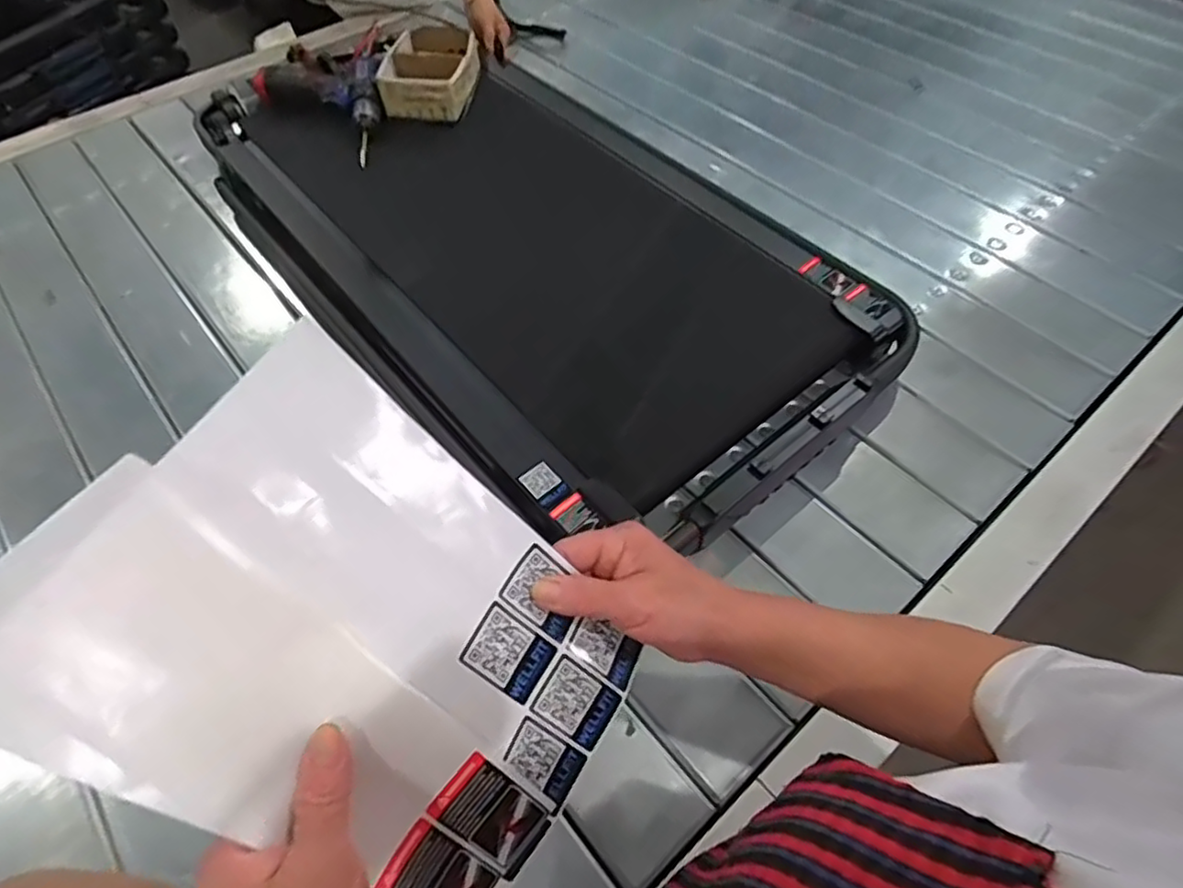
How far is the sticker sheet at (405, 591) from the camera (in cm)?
31.8
